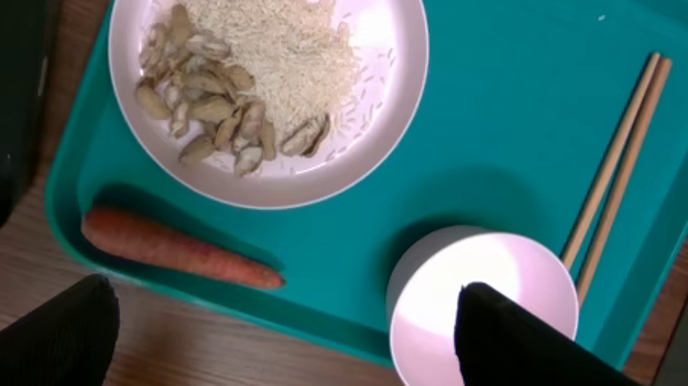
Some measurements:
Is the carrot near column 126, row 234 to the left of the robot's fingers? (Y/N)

Y.

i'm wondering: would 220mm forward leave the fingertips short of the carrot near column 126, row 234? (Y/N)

N.

